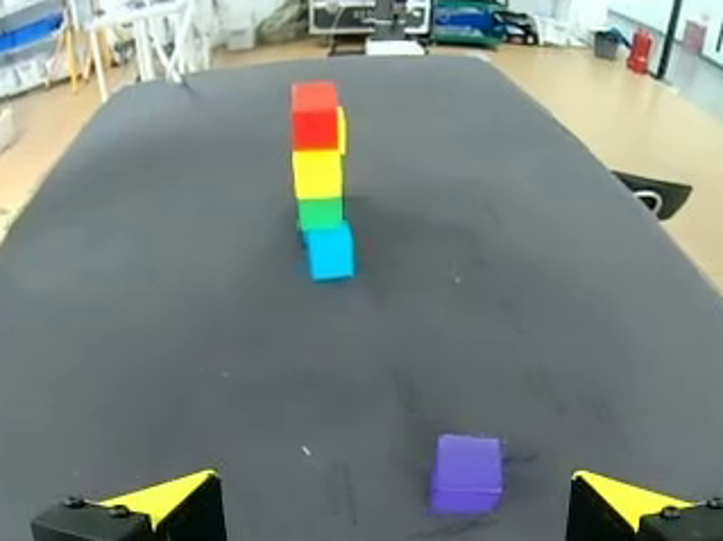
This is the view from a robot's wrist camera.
Q1. Check whether the width of the purple cube at (468,485) is under 2.6 inches.
A: Yes B: No
A1. A

Q2. What's the distance from my viewpoint to the purple cube at (468,485)?
A: 8.1 inches B: 2.4 inches C: 3.6 inches D: 5.4 inches
A2. A

Q3. The red cube at (316,100) to the purple cube at (468,485), how far?
A: 6.3 inches B: 10.0 inches
A3. B

